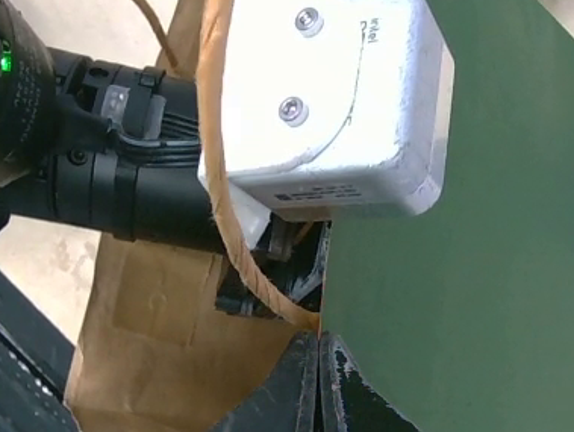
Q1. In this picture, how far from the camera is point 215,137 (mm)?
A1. Close to 124 millimeters.

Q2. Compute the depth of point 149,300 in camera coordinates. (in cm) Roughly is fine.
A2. About 25 centimeters.

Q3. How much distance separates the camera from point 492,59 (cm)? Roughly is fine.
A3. It's about 21 centimeters away.

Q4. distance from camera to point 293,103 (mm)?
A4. Maybe 115 millimeters.

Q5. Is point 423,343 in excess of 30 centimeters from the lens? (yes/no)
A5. No.

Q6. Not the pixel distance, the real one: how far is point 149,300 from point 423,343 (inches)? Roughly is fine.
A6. I'd say 5 inches.

